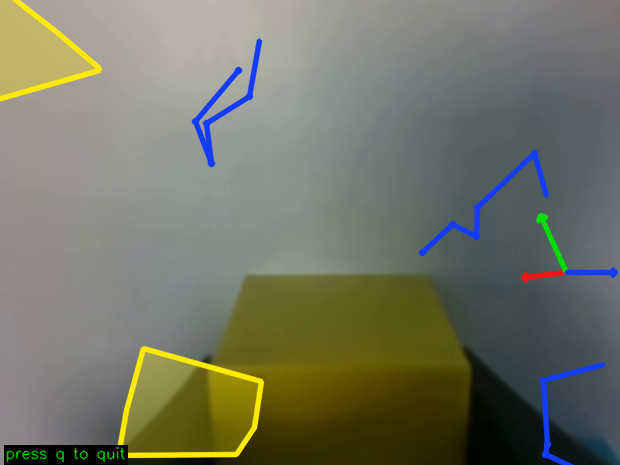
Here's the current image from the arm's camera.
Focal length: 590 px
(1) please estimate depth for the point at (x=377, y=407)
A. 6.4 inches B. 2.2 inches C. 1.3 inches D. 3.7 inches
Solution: D
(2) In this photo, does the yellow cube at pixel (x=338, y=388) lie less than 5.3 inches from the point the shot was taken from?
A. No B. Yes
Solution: B
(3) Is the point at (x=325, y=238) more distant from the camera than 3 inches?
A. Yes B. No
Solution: A
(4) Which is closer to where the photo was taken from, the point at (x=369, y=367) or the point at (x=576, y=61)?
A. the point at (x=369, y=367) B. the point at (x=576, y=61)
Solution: A
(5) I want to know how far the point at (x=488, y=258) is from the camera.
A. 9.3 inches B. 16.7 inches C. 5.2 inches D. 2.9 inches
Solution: C
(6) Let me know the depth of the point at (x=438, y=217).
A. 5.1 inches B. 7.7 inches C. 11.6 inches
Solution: A
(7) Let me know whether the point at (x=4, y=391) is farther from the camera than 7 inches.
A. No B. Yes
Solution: A
